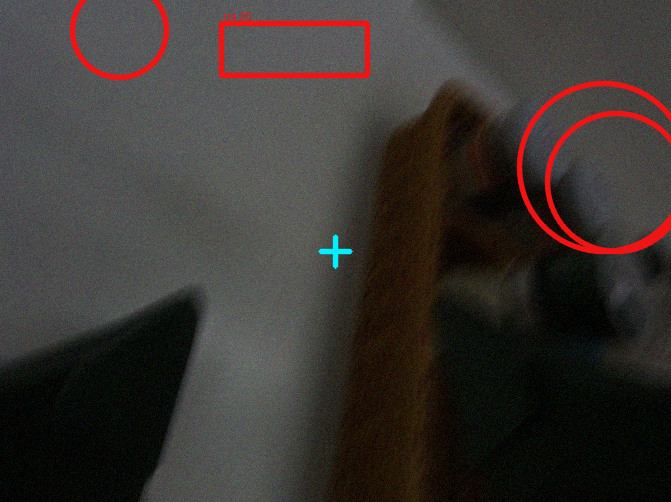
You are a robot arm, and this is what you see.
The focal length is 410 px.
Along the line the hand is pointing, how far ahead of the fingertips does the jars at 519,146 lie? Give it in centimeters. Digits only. 14.8
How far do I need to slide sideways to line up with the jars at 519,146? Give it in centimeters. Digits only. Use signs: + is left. -13.3
